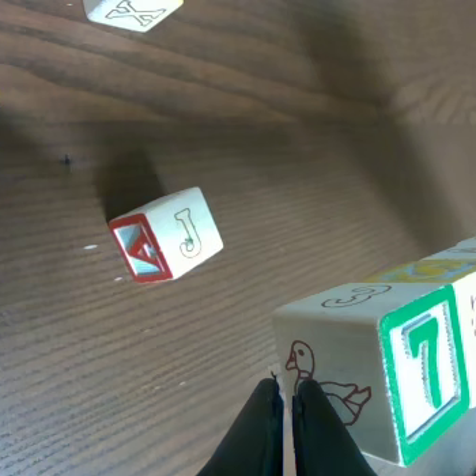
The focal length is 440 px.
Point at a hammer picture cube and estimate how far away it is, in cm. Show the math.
Location: (167, 237)
Endpoints: (124, 258), (212, 218)
Size in the image = sqrt((212 - 124)^2 + (258 - 218)^2) = 97 px
Physical size ≈ 4.1 cm
Depth = focal length * physical size / size in the image = 440 * 4.1 / 97 = 18.6 cm
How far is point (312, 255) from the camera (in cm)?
29.7
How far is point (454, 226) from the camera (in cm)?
51.1
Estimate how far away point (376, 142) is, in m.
0.382
